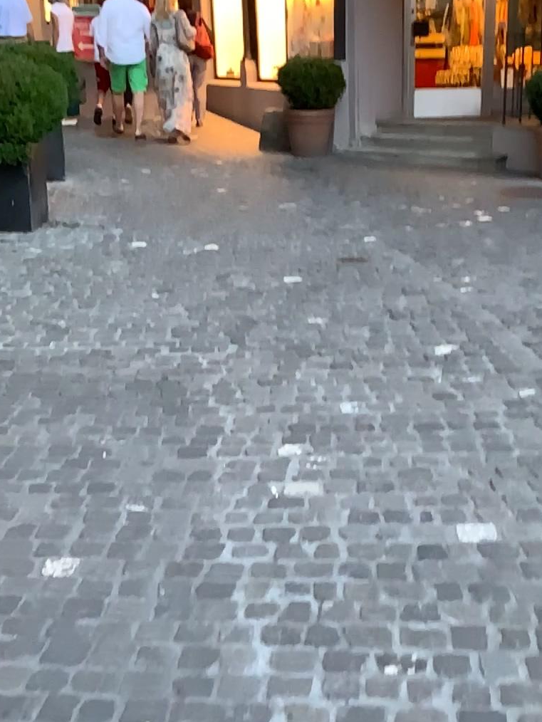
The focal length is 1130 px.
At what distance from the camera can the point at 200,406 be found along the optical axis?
405cm

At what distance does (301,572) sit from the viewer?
281 cm

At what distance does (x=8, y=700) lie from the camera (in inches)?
88.5

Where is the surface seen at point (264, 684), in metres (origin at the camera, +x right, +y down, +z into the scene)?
(-0.01, 0.66, 2.31)

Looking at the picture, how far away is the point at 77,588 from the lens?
273 cm

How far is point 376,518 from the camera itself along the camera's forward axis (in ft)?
10.2

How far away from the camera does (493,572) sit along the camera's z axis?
2770 mm

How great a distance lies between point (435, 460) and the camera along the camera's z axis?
352 cm

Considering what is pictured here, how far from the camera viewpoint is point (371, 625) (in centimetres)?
254

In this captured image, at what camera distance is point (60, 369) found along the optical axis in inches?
177
